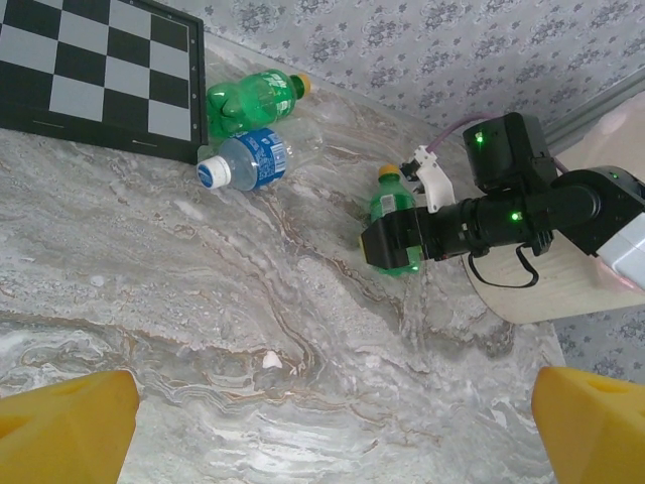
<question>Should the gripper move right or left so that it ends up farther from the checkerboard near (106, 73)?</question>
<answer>right</answer>
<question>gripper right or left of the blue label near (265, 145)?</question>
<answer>right</answer>
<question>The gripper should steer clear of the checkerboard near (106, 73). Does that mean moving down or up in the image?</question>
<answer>down</answer>
